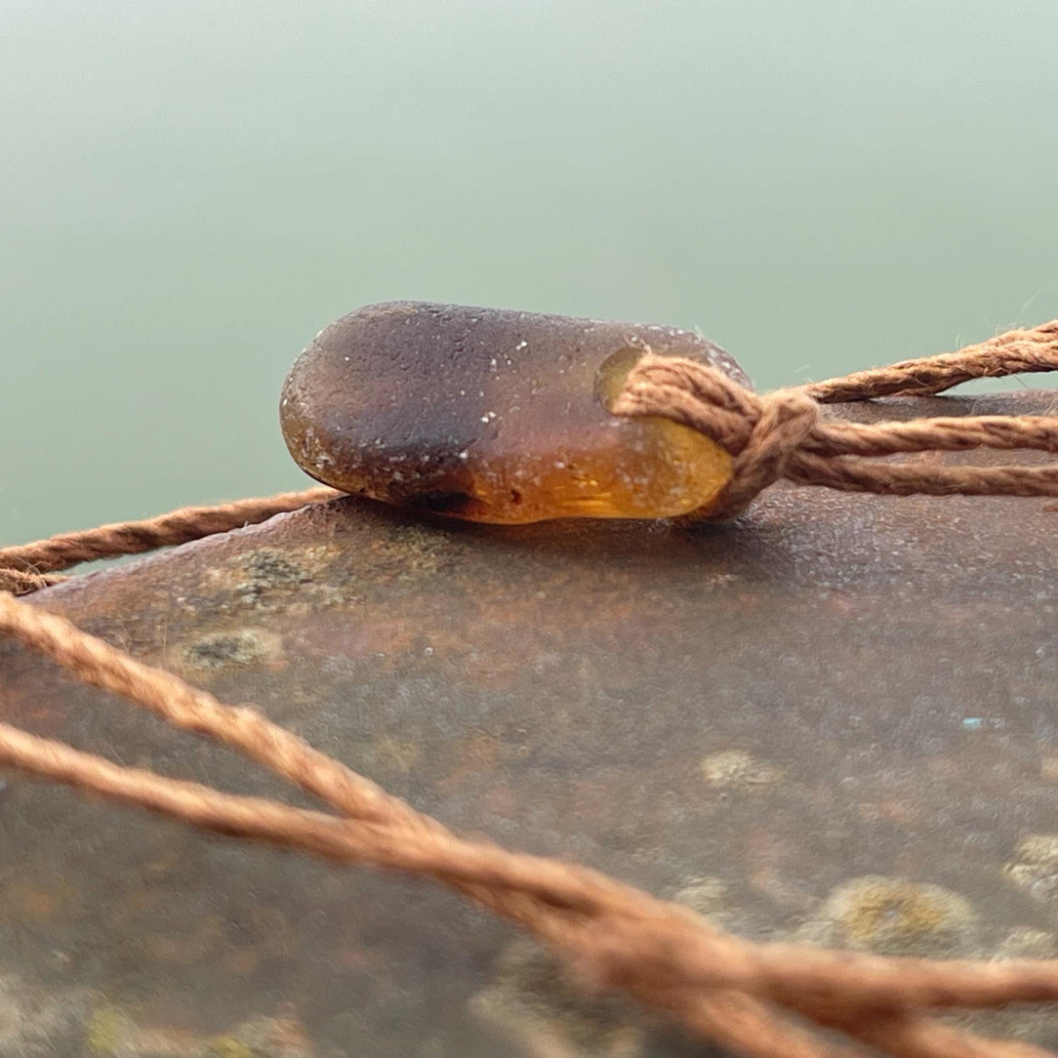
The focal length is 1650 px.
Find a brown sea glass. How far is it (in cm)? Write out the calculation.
Location: (496, 417)
Edges: (284, 391), (729, 459)
Span in pixels = sqrt((729 - 284)^2 + (459 - 391)^2) = 450 px
Real span: about 2.6 cm
Depth = focal length * real span / span in pixels = 1650 * 2.6 / 450 = 9.5 cm
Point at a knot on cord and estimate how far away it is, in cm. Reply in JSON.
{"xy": [724, 424], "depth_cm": 8.9}
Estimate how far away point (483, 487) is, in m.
0.094
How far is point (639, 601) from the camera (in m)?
0.089
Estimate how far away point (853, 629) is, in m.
0.086
